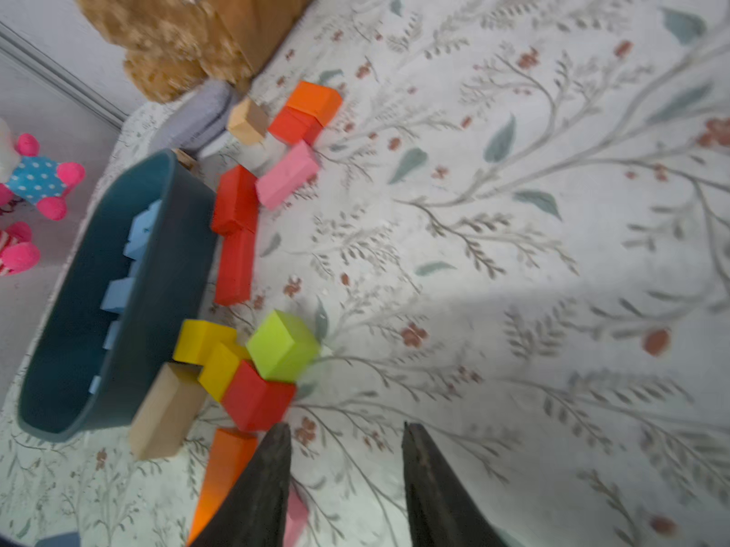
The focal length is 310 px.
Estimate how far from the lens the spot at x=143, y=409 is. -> 22.4 cm
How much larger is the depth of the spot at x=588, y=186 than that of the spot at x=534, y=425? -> 2.2 cm
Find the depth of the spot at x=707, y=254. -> 13.4 cm
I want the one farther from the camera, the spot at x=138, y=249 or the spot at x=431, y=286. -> the spot at x=138, y=249
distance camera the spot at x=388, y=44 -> 28.1 cm
